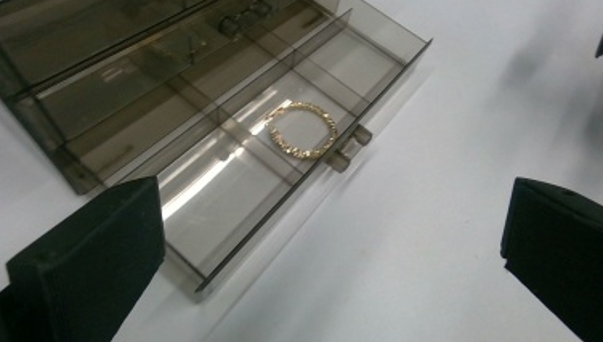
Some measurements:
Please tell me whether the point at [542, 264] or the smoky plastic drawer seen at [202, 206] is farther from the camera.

the smoky plastic drawer seen at [202, 206]

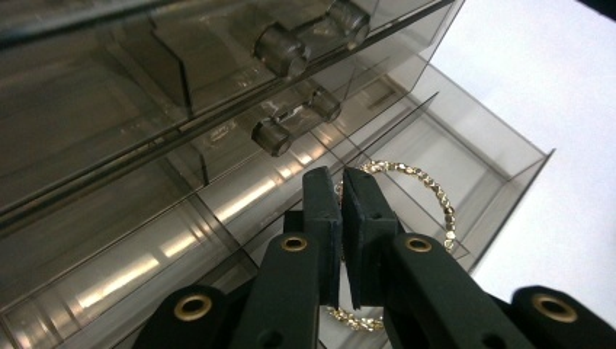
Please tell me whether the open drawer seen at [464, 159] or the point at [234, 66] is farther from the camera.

the open drawer seen at [464, 159]

